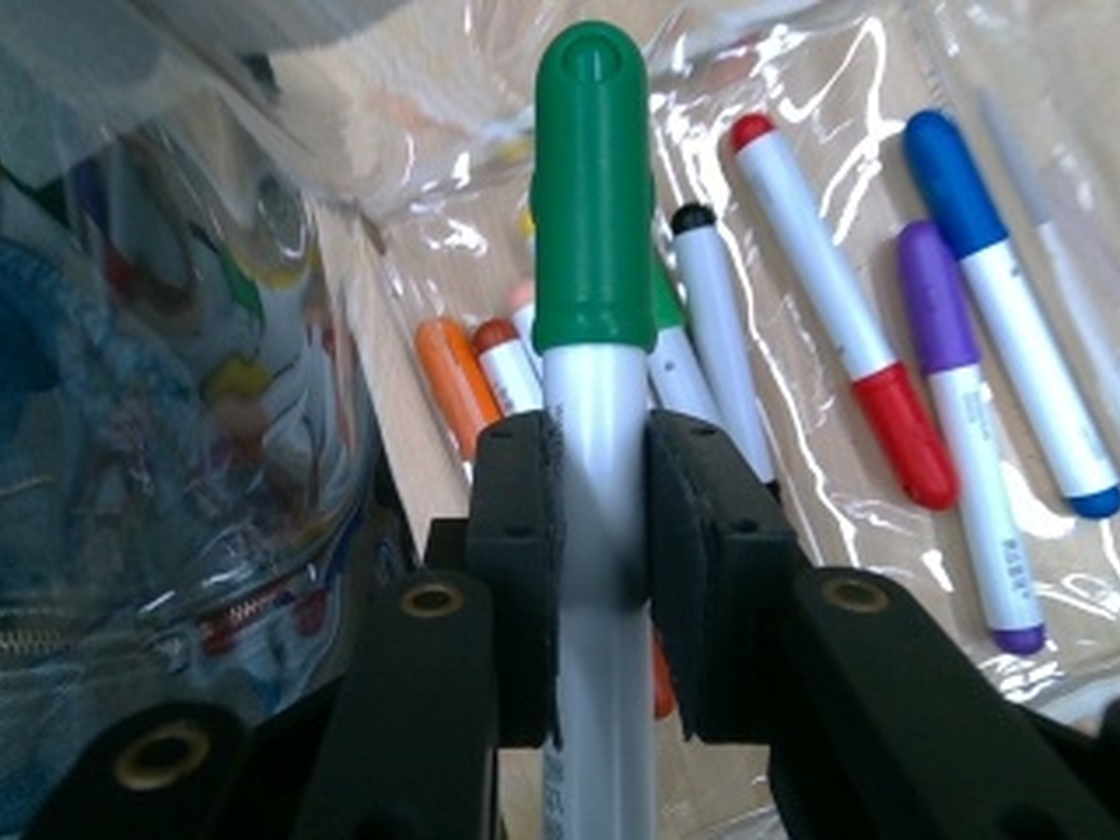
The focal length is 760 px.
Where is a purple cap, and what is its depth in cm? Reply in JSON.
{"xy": [936, 306], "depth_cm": 22.9}
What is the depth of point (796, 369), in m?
0.246
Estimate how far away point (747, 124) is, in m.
0.238
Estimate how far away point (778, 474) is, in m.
0.246
